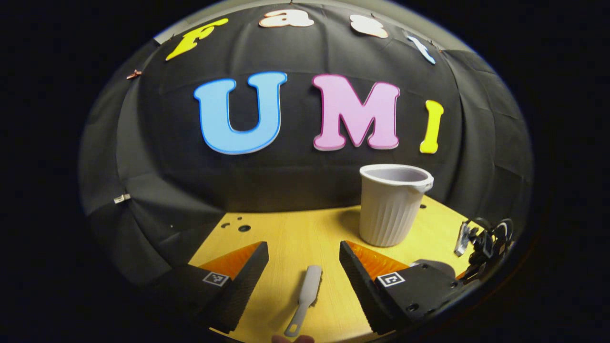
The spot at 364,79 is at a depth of 0.413 meters.
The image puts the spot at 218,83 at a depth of 0.362 meters.
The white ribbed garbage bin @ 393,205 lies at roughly 0.345 meters from the camera.
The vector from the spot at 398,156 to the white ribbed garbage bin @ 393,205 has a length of 0.294 meters.
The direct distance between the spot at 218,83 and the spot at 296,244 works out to 0.667 meters.
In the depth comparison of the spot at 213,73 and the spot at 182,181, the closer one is the spot at 213,73.
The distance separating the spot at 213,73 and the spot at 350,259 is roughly 0.645 meters.
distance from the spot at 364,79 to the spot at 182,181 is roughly 0.828 meters
